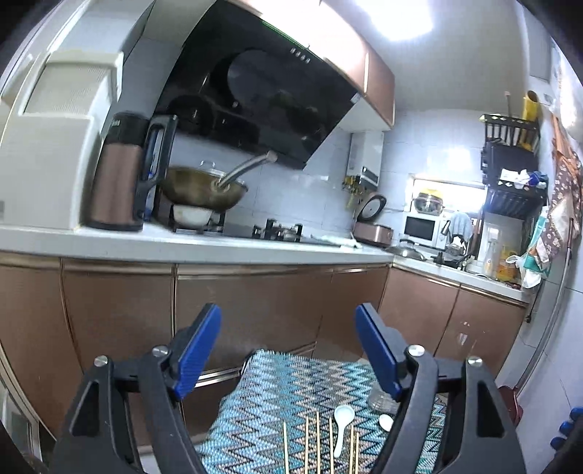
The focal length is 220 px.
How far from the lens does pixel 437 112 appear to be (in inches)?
55.54

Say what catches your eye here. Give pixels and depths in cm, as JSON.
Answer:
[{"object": "wok", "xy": [204, 190], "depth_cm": 60.0}, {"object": "holder", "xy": [381, 399], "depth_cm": 42.3}, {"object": "white spoon", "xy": [343, 423], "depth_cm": 37.7}]

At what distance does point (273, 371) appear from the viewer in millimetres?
559

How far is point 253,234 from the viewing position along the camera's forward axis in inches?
28.35

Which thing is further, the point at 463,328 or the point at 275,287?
the point at 463,328

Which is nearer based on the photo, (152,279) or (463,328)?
(152,279)

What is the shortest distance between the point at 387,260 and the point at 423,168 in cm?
103.3

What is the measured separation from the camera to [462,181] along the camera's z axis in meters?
1.328

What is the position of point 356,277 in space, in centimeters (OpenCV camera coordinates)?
(30.5, 14.2, 96.0)

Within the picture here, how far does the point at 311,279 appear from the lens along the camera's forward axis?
74.2cm

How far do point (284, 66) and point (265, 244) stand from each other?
0.727 metres

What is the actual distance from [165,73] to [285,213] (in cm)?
105.9

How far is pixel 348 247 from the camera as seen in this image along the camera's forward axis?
3.449 ft

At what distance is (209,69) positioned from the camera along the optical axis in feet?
1.958

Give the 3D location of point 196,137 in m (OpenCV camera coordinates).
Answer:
(-0.421, -0.497, 0.883)

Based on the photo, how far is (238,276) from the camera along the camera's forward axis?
54.3 centimetres

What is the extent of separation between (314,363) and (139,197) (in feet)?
2.156

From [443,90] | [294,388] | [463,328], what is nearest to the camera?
[294,388]
